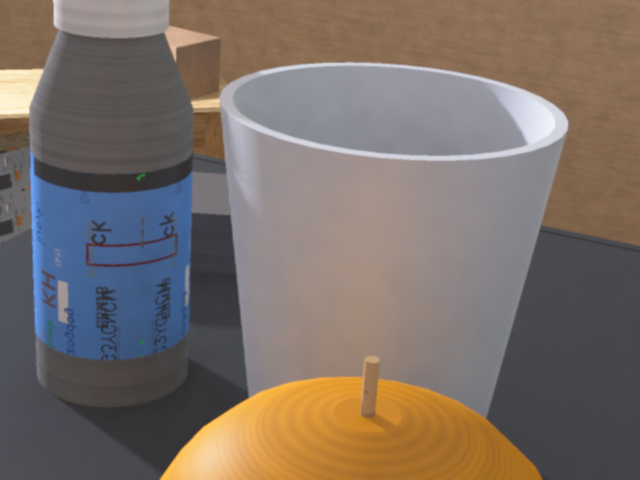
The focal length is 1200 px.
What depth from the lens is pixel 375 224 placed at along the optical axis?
9.99 inches

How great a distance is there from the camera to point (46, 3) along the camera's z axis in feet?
15.552

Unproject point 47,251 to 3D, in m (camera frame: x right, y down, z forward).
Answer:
(-0.074, 0.003, 0.326)

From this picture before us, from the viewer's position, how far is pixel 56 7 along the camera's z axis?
0.310m

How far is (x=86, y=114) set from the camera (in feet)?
1.007

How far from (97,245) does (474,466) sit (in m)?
0.155

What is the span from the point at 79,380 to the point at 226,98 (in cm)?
10.1

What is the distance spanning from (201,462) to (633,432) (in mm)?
181

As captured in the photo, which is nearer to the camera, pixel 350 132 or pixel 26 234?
pixel 350 132

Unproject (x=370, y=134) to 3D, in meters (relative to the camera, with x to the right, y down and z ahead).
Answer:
(0.014, -0.028, 0.324)

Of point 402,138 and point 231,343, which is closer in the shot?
point 402,138

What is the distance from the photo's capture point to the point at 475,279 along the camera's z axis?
0.266 meters

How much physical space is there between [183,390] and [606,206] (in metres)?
3.753

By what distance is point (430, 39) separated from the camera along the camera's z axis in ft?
13.324

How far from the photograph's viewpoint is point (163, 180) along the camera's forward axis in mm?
319

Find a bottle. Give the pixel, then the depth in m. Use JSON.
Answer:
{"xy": [111, 206], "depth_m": 0.315}

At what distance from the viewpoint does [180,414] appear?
0.336 meters

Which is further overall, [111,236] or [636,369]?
[636,369]
